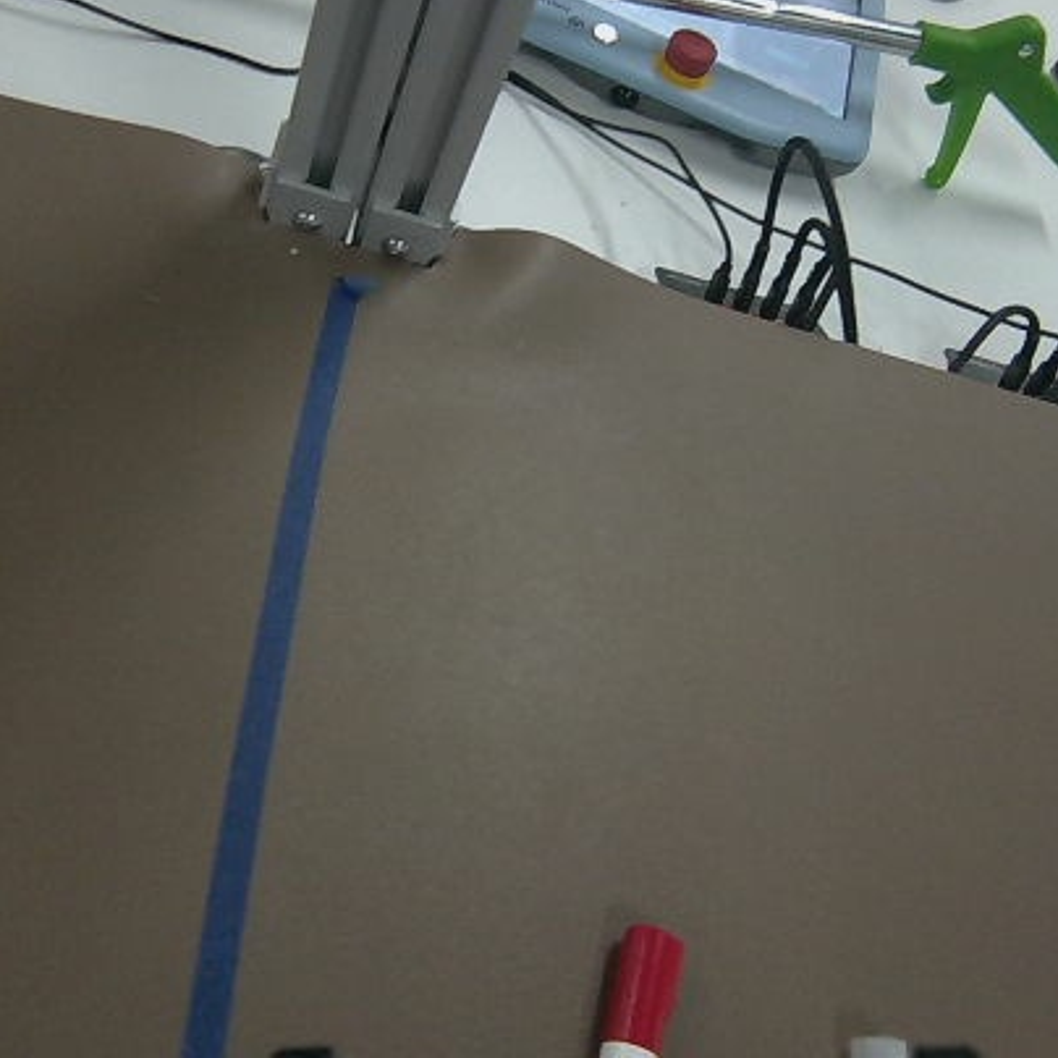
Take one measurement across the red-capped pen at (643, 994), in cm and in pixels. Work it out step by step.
True size ≈ 1.7 cm
Endpoints: (611, 988), (675, 1001)
Size in pixels = √((675 - 611)² + (1001 - 988)²) = 65 px
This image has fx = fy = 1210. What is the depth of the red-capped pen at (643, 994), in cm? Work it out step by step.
Depth = focal length × true size / size in pixels = 1210 × 1.7 / 65 = 31.6 cm
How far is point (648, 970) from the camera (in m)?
0.33
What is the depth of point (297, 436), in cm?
39.4
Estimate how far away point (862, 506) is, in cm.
46.5
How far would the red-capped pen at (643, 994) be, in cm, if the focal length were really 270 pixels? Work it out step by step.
Depth = focal length × true size / size in pixels = 270 × 1.7 / 65 = 7.1 cm
